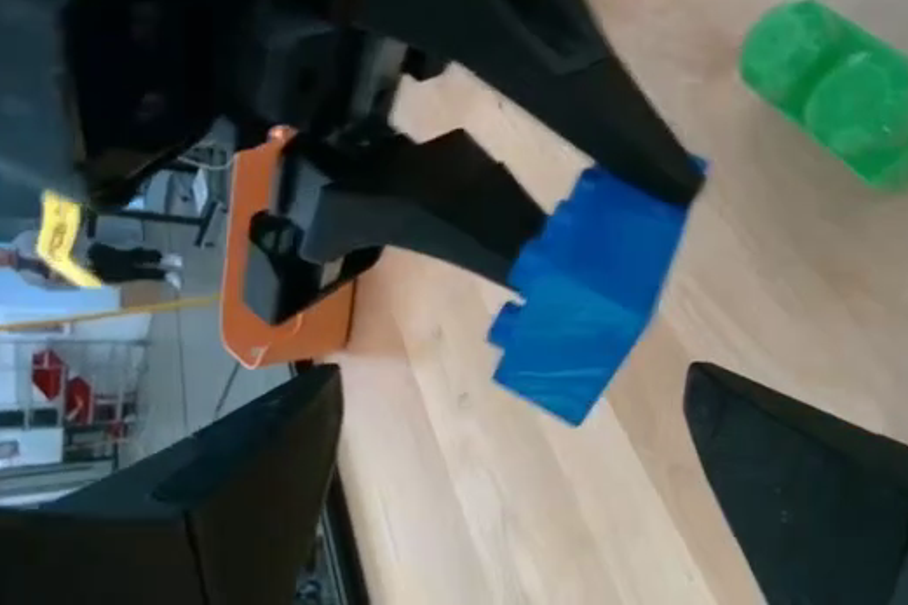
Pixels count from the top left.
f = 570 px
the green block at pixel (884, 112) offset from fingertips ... Right: 100 mm, up: 51 mm and forward: 59 mm.
